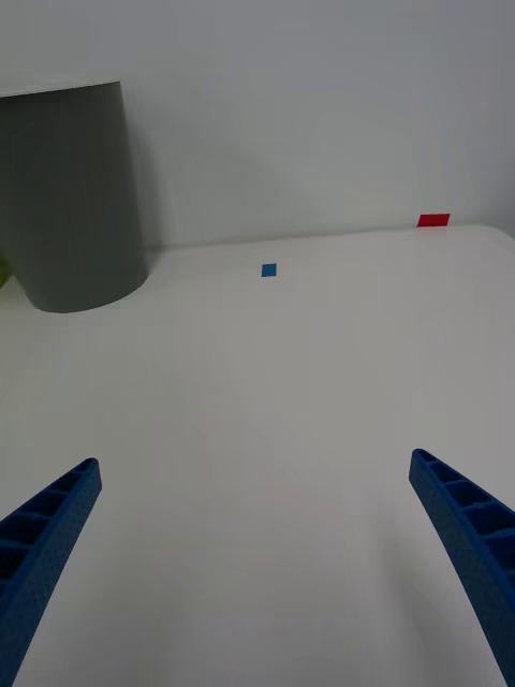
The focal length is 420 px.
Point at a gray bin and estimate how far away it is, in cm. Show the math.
Pixel: (75, 205)
Edge pixels: (50, 91), (81, 310)
Size in pixels = sqrt((81 - 50)^2 + (310 - 91)^2) = 221 px
True size ≈ 24.5 cm
Depth = focal length * true size / size in pixels = 420 * 24.5 / 221 = 46.6 cm
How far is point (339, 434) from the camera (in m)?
0.315
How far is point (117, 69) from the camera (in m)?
0.538
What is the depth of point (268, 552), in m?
0.247
